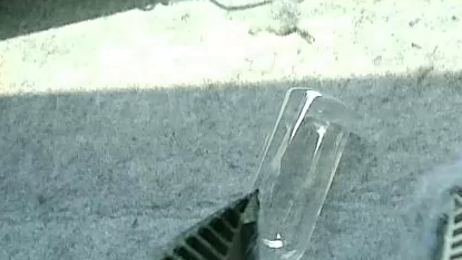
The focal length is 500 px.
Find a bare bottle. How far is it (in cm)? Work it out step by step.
Position in the image: (302, 164)
Opposite edges: (255, 181), (322, 206)
Size in pixels = √((322 − 255)² + (206 − 181)²) = 72 px
Actual size ≈ 4.3 cm
Depth = focal length × actual size / size in pixels = 500 × 4.3 / 72 = 29.9 cm
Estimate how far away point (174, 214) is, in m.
0.306
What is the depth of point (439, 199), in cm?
27.5
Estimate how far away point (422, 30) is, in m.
0.314
